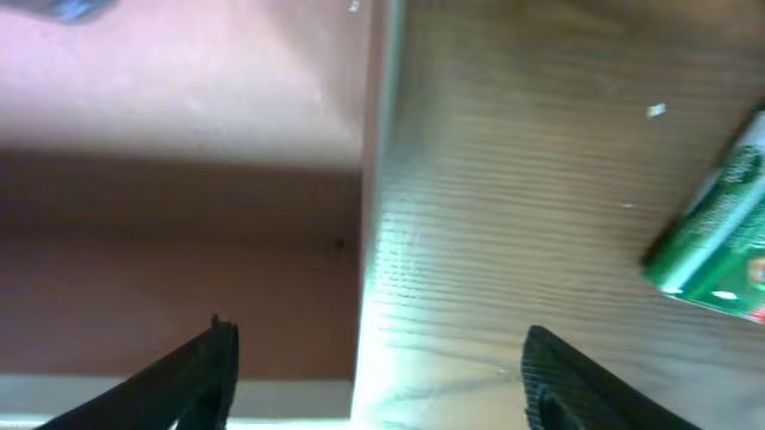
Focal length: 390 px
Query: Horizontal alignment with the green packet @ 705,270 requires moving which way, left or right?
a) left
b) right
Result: b)
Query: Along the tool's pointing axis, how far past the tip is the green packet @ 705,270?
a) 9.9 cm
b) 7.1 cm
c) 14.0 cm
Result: b)
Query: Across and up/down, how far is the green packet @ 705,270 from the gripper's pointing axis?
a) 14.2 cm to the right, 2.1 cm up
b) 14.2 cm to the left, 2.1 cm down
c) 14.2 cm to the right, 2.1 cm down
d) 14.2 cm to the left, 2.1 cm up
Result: c)
